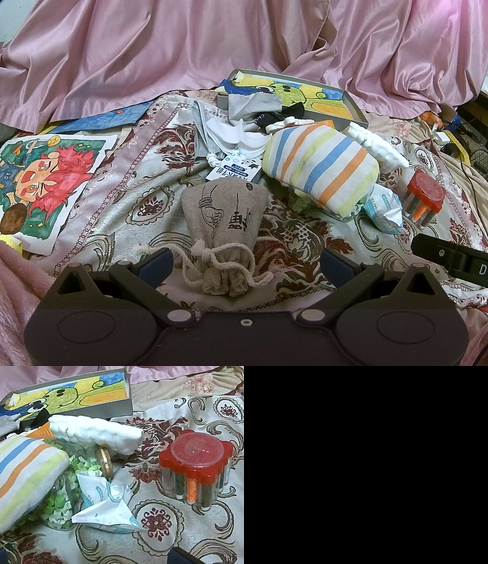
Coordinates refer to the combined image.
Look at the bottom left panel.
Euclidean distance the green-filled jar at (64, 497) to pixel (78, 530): 4.4 cm
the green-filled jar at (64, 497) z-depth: 27.6 cm
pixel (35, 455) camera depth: 25.7 cm
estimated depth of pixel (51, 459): 25.5 cm
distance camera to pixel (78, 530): 28.6 cm
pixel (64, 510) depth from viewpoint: 27.6 cm
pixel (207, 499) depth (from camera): 29.6 cm
